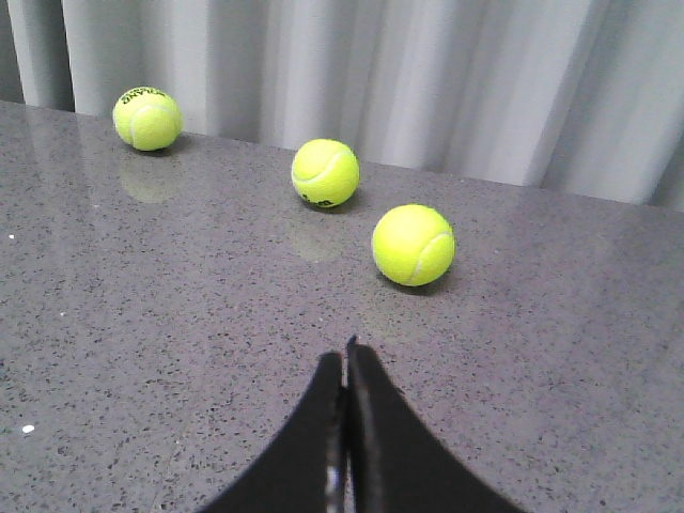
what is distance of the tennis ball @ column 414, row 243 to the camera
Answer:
It's roughly 40.1 cm from the lens.
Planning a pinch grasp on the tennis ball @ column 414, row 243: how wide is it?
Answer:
Roughly 6.6 cm.
